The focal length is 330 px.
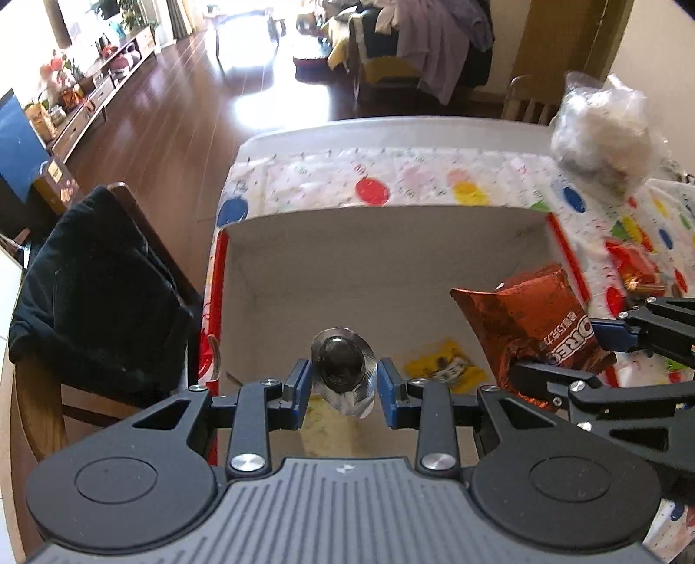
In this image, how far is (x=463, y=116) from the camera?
65.54 inches

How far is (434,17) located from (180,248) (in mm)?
1708

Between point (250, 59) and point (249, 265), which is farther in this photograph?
point (250, 59)

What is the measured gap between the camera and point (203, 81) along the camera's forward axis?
2.12 meters

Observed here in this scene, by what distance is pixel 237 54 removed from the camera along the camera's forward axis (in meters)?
2.41

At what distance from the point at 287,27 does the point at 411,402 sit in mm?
4079

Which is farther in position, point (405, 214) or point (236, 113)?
point (236, 113)

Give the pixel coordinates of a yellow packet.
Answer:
(443, 369)

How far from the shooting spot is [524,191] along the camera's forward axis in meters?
0.40

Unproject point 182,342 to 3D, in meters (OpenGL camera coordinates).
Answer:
(-0.309, -0.102, -0.565)

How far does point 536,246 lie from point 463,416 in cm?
23.8

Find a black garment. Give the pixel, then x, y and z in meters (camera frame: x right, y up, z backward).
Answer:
(100, 295), at (-0.357, -0.009, -0.380)

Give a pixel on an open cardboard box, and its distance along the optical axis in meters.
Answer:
[330, 260], 0.281 meters

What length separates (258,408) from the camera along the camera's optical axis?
8.6 centimetres

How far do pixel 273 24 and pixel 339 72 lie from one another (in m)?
1.61

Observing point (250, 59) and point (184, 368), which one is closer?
point (184, 368)

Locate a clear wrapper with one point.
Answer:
(341, 365)

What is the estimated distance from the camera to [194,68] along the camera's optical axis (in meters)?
2.32

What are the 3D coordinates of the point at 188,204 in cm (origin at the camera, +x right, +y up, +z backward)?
(-75.4, 41.3, -141.9)

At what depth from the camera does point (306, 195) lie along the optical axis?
1.265ft

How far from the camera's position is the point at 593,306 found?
31.1 centimetres
